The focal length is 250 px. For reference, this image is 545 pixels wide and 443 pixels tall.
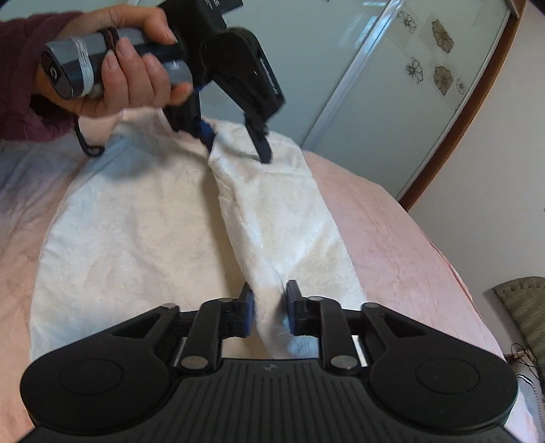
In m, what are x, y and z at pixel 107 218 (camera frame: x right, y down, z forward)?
(-0.141, -0.012, 0.182)

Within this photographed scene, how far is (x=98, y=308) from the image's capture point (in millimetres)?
131

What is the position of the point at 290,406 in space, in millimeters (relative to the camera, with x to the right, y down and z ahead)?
(3, 36, 44)

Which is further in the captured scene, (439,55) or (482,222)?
(482,222)

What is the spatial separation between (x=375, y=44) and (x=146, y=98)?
3.284 ft

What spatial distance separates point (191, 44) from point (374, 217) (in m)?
0.472

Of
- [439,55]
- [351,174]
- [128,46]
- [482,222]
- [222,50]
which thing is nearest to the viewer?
[128,46]

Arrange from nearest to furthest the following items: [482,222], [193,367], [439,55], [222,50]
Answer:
[193,367] → [222,50] → [439,55] → [482,222]

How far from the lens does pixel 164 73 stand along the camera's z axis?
0.556 ft

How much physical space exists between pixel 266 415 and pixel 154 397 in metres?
0.024

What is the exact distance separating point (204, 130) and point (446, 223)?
149.3cm

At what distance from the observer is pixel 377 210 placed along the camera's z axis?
0.564 meters

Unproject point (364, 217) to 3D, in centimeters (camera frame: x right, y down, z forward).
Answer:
(18.2, -2.9, 49.1)

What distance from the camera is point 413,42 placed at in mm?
774

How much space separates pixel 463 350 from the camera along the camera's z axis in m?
0.052

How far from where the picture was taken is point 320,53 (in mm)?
733

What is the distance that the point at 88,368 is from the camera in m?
0.045

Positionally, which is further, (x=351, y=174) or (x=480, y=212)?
(x=480, y=212)

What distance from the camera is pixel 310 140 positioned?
964 mm

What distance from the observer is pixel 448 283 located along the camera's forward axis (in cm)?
48.2

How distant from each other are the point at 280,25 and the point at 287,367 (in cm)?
90.3

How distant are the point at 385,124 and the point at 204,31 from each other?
1121 millimetres

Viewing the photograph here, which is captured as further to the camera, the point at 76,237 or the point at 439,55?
the point at 439,55
